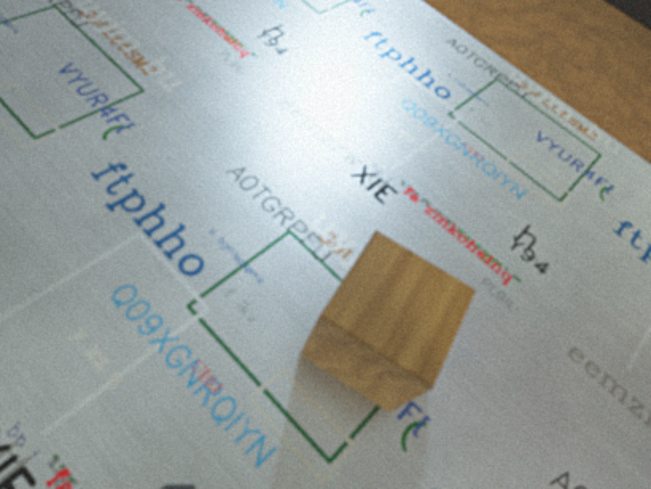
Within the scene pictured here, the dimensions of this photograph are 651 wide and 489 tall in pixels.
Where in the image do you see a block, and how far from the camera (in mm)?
(389, 324), 122 mm

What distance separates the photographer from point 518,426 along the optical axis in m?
0.15

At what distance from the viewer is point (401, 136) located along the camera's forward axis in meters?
0.22

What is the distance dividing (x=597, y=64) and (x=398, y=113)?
1.65 metres

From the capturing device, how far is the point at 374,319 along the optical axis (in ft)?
0.40

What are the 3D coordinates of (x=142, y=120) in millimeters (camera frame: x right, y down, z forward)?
(-80, -53, 189)

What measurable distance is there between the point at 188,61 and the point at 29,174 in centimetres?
9.2

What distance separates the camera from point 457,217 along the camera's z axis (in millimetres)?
198

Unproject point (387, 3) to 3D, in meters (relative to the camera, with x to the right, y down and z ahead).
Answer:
(0.037, -0.146, 0.277)

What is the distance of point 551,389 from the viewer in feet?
0.53

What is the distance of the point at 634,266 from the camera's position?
0.671ft

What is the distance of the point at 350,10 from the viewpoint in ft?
0.87

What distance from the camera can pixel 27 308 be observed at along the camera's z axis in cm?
13.8
